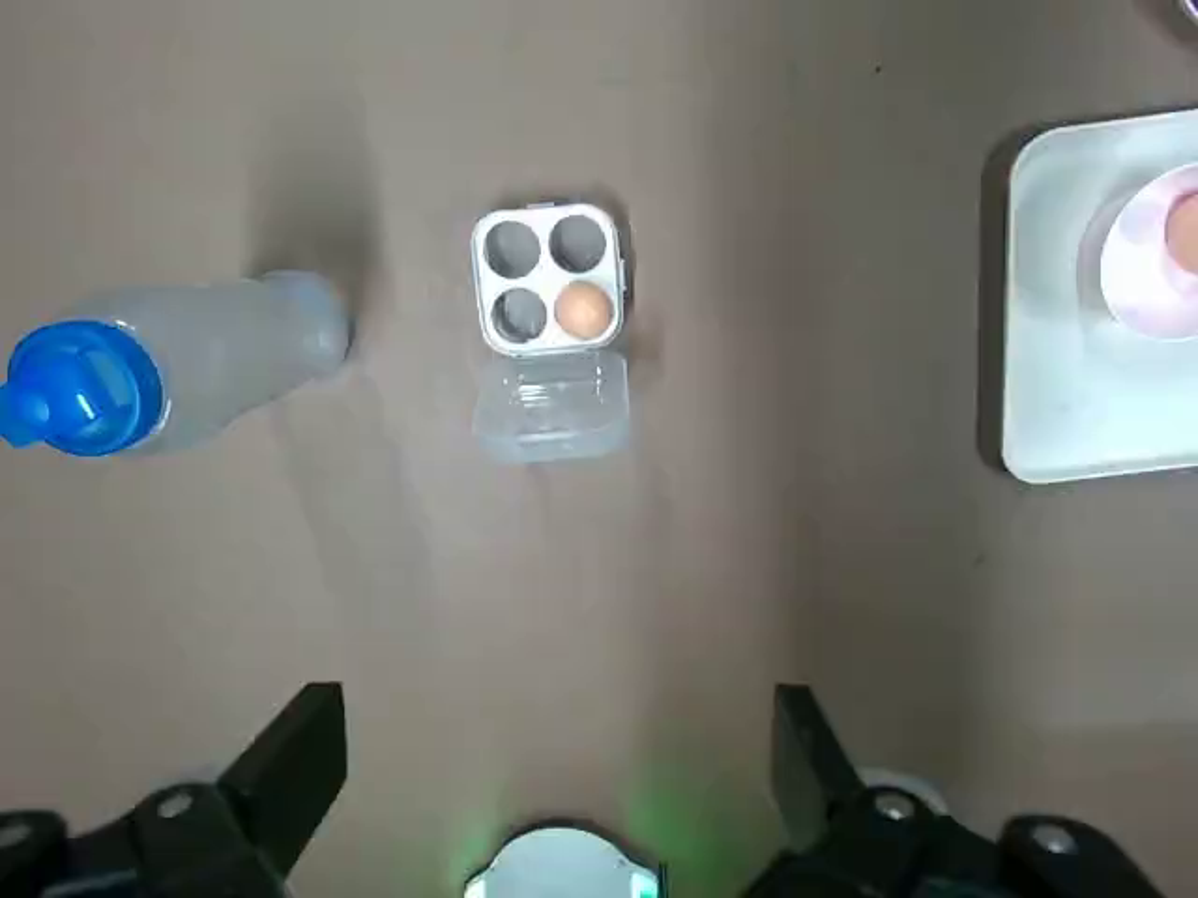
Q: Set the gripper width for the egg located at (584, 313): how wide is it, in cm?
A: Somewhere near 4.1 centimeters.
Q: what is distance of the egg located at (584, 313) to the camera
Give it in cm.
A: Estimated at 51.2 centimeters.
